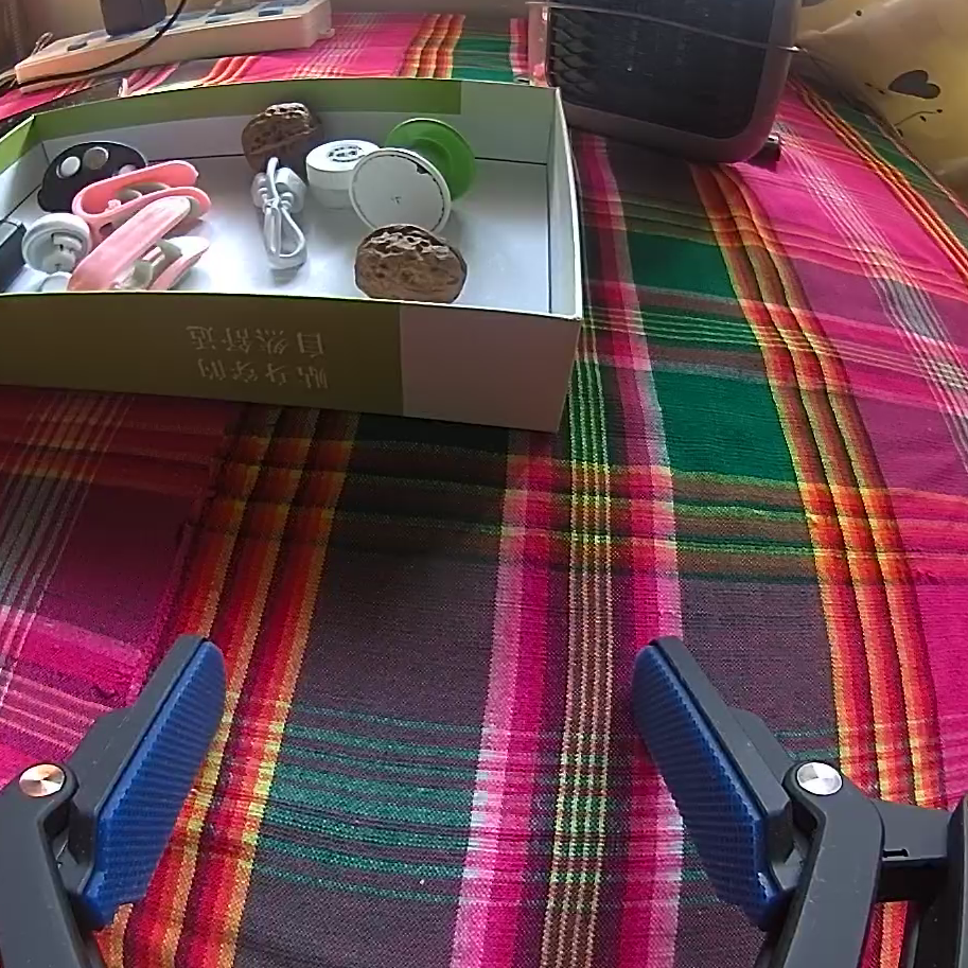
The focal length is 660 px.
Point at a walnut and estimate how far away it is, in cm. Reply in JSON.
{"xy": [402, 262], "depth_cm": 16.5}
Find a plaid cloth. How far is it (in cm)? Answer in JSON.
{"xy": [430, 908], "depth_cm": 9.5}
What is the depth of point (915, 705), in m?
0.11
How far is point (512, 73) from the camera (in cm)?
33.3
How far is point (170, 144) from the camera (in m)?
0.25
